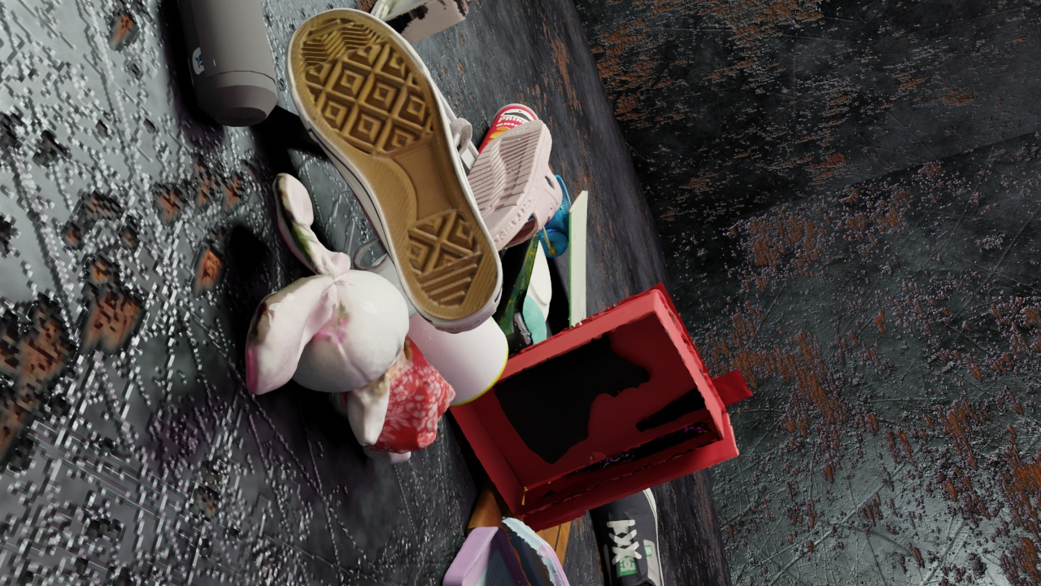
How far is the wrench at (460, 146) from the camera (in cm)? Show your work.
Opposite edges: (424, 65), (506, 248)
Real size across the view: about 20.0 cm
Size in the image = sqrt((506 - 424)^2 + (248 - 65)^2) = 201 px
Focal length: about 750 px
Distance = focal length * real size / size in the image = 750 * 20.0 / 201 = 74.6 cm
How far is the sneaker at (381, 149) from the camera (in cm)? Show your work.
Opposite edges: (317, 14), (493, 313)
Real size across the view: about 23.7 cm
Size in the image = sqrt((493 - 317)^2 + (313 - 14)^2) = 347 px
Distance = focal length * real size / size in the image = 750 * 23.7 / 347 = 51.2 cm
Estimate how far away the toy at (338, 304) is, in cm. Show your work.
Opposite edges: (275, 196), (455, 395)
Real size across the view: about 16.2 cm
Size in the image = sqrt((455 - 275)^2 + (395 - 196)^2) = 268 px
Distance = focal length * real size / size in the image = 750 * 16.2 / 268 = 45.3 cm
